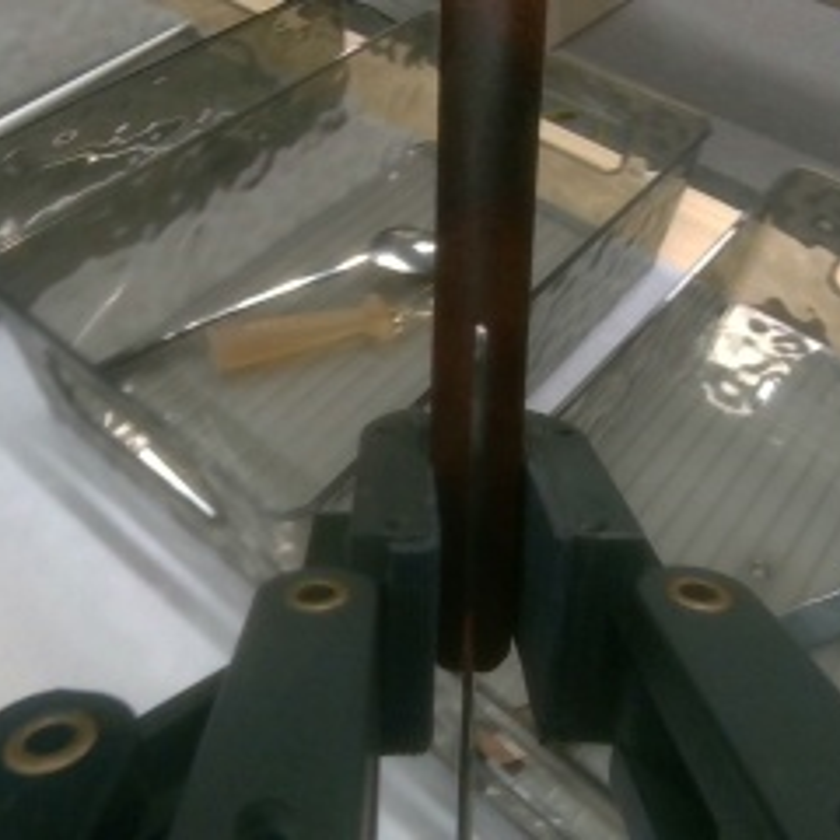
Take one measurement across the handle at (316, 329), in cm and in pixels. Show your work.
Physical size: about 8.1 cm
Edges: (211, 351), (396, 314)
Size in the image = sqrt((396 - 211)^2 + (351 - 314)^2) = 189 px
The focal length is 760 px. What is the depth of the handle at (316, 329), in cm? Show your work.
Distance from the camera = focal length * physical size / size in the image = 760 * 8.1 / 189 = 32.6 cm
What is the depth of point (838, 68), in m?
1.851
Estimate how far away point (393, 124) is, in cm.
40.3
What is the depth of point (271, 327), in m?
0.319
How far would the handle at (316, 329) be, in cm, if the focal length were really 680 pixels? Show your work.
Distance from the camera = focal length * physical size / size in the image = 680 * 8.1 / 189 = 29.1 cm
